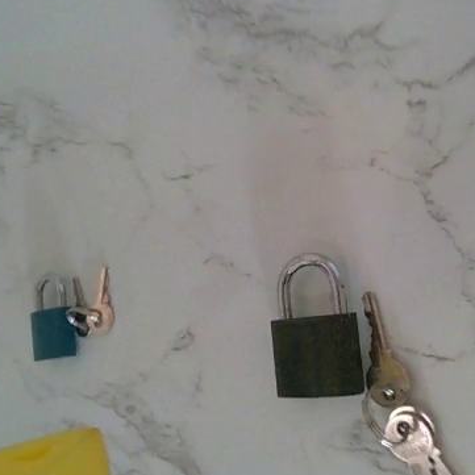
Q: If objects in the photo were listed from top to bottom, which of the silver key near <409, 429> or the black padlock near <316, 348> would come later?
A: the silver key
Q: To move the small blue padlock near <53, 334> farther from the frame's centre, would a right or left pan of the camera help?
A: right
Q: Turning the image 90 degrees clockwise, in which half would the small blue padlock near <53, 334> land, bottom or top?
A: top
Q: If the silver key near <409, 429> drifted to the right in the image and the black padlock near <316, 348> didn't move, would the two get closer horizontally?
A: no
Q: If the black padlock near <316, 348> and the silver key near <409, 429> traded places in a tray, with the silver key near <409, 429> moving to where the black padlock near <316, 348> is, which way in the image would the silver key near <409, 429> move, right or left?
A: left
